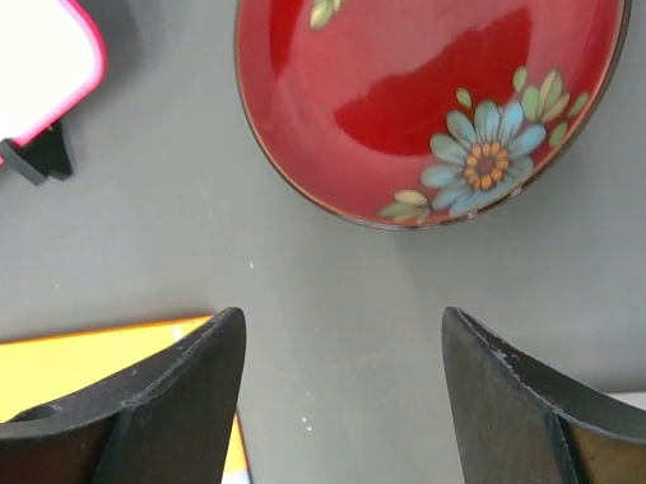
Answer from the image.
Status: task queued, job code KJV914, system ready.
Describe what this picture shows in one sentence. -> Two dark gripper fingers reach over a grey surface holding a glossy red dish with a blue flower design, a yellow flat item, and a white object with a pink edge.
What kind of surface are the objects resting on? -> They are resting on a plain, smooth grey surface.
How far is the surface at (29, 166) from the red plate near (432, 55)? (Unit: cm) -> It's about 23.9 cm.
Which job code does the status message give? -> KJV914
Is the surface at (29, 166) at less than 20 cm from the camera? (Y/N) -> N
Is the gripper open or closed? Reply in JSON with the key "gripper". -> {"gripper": "open"}
